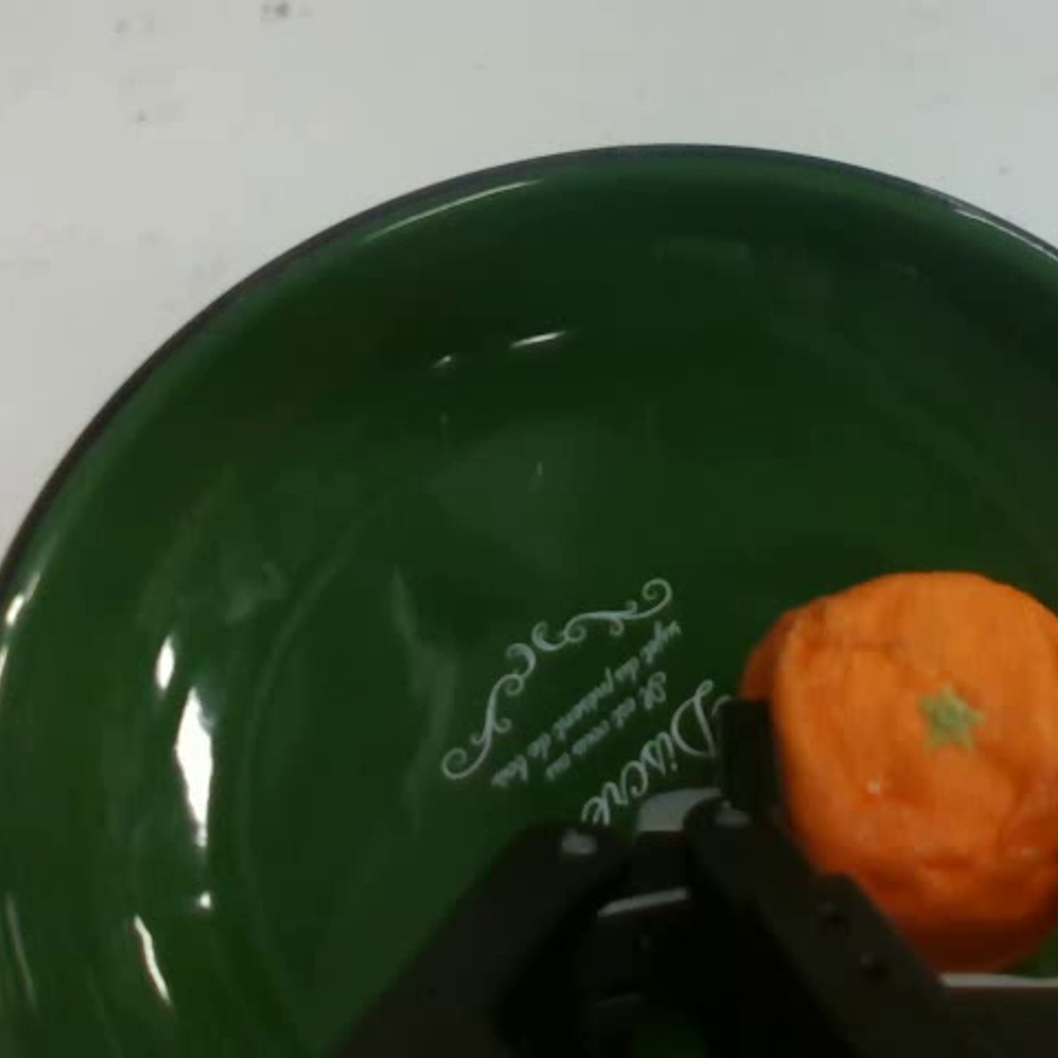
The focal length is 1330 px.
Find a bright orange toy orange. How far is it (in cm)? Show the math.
Location: (935, 761)
Edges: (873, 578), (1011, 964)
Span in pixels = sqrt((1011 - 873)**2 + (964 - 578)**2) = 410 px
Actual span ~ 5.3 cm
Distance from the camera = focal length * actual span / span in pixels = 1330 * 5.3 / 410 = 17.2 cm
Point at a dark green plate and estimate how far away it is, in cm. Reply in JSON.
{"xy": [331, 554], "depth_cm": 24.7}
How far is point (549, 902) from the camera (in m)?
0.122
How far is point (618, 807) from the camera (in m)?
0.229
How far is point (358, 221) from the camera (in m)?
0.247
